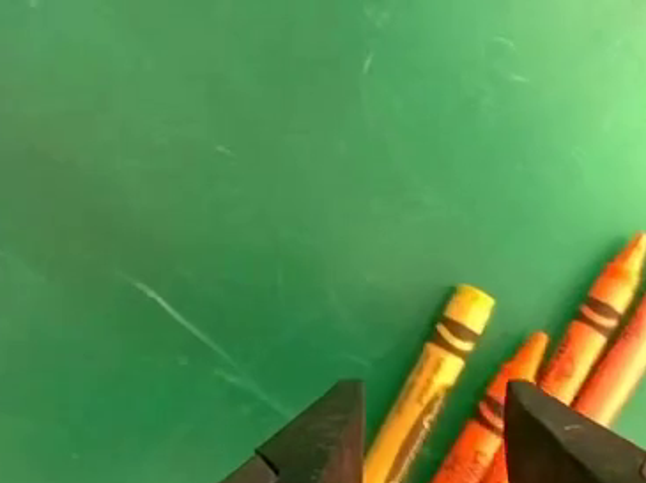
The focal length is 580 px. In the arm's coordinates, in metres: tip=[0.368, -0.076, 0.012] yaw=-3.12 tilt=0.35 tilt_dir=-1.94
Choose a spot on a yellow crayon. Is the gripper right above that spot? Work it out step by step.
Yellow crayon: at (418, 411)
Going straight down, the gripper lands at: (433, 398)
Error right in the picture ≈ -0.003 m
Error up in the picture ≈ -0.003 m
Picture right, in the arm's axes = (cos(yaw), sin(yaw)) = (cos(-3.12), sin(-3.12)) = (-1.000, -0.022)
Picture up, in the arm's axes = (-sin(yaw), cos(yaw)) = (0.022, -1.000)
Move = error right * picture right + error up * picture up = -0.003 * (-1.000, -0.022) + (-0.003) * (0.022, -1.000) = (0.003, 0.003) m
New position = tip + move = (0.368, -0.076) + (0.003, 0.003) = (0.371, -0.073) m
Distance to move = sqrt(0.003^2 + 0.003^2) = 0.004 m
Lined up (within 0.02 m)? 0.004 < 0.02, so yes
